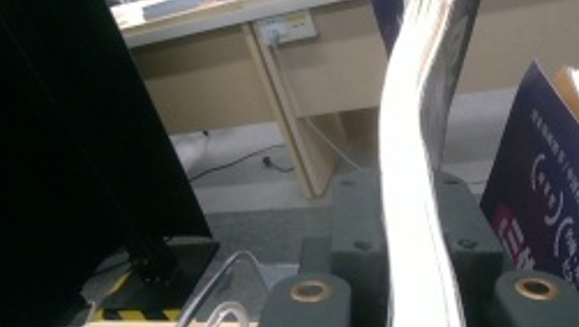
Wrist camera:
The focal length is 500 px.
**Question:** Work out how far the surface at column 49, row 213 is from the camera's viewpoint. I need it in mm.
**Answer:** Roughly 1513 mm.

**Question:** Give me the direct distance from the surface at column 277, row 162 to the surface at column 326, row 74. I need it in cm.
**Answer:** Roughly 64.2 cm.

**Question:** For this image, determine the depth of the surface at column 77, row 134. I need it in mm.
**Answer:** Roughly 1410 mm.

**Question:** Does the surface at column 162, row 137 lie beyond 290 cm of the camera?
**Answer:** No.

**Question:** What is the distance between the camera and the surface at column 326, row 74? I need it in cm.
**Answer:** Roughly 156.6 cm.

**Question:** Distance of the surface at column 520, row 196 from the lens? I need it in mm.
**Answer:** Roughly 180 mm.

